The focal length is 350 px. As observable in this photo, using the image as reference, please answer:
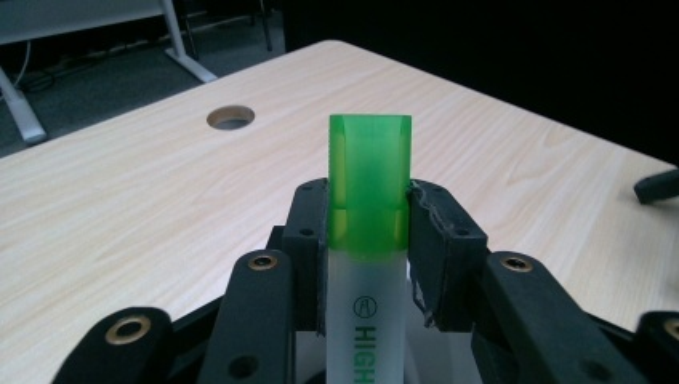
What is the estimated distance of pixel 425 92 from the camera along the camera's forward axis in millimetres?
434

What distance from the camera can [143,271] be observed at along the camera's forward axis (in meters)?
0.229

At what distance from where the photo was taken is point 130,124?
0.356 m

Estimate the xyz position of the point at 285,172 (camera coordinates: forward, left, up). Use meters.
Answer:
(0.310, 0.048, 0.018)

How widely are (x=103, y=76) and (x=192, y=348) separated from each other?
214.8 cm

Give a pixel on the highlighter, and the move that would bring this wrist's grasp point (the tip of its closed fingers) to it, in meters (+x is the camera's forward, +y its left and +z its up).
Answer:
[369, 240], offset (-0.016, 0.001, -0.006)

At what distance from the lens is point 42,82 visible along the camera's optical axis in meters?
1.683

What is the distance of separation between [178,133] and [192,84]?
1555mm

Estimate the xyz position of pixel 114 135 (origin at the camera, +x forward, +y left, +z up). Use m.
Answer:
(0.341, 0.222, 0.056)

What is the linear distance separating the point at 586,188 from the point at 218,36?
2.304m

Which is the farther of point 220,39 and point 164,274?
point 220,39

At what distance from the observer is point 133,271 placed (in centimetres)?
22.8

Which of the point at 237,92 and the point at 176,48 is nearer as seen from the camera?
the point at 237,92

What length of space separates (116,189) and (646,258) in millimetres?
419

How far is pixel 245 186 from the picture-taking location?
0.293 m

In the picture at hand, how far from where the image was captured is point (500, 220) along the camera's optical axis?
11.06 inches

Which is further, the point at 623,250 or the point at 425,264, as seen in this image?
the point at 623,250

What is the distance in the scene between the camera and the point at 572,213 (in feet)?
0.957
